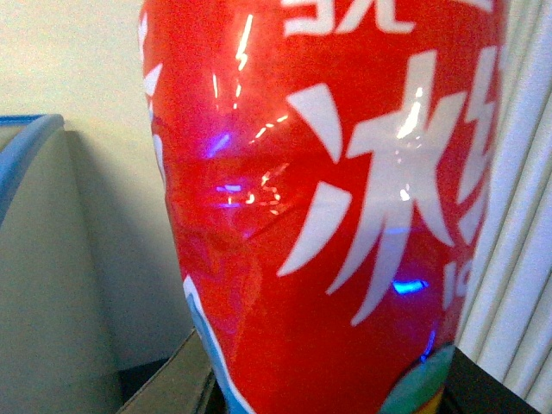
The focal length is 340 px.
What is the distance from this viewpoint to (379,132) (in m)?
0.061

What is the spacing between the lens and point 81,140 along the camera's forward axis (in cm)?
62.6

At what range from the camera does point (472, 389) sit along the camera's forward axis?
2.49 inches

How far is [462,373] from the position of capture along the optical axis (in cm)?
6.7

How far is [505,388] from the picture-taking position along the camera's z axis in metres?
0.064

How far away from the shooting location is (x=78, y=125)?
614 millimetres

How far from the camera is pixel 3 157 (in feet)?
1.229
